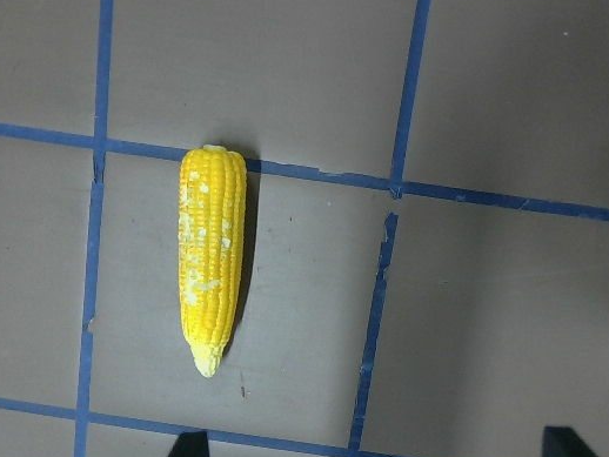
Along the camera's viewing axis, pixel 576,448 is 12.6 centimeters out.
Along the camera's viewing axis, pixel 98,114 is 44.1 centimeters out.
Along the camera's viewing axis, pixel 145,328 is 46.6 centimeters out.
Along the camera's viewing axis, pixel 231,374 is 46.6 centimeters out.
